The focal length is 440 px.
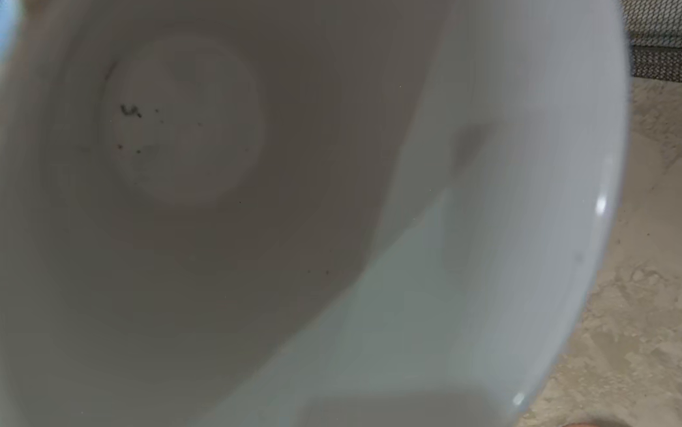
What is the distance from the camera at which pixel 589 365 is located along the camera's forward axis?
1.255ft

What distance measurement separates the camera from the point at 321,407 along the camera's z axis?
71 millimetres

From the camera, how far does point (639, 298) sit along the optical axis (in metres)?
0.39

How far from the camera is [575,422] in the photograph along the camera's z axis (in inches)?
14.41

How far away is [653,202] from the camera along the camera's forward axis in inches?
16.62
